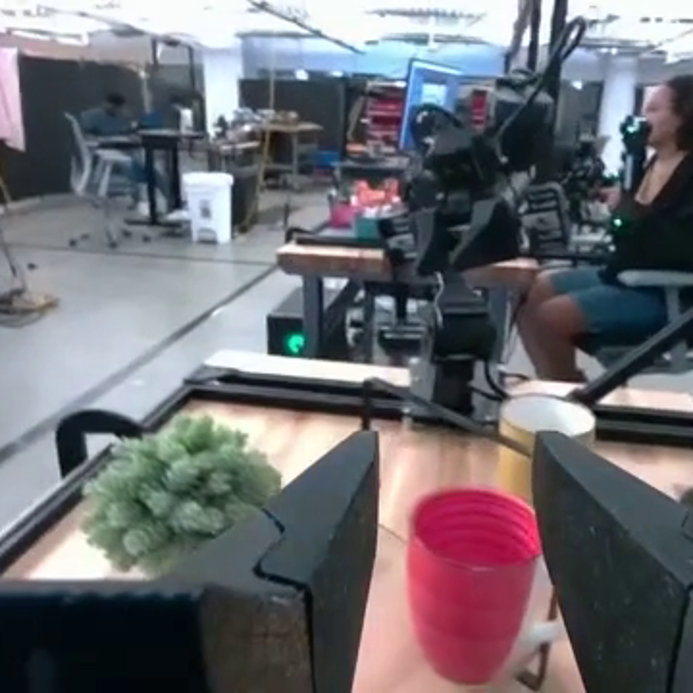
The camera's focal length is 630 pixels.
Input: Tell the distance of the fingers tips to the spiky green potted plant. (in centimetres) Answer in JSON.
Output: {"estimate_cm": 40.7}
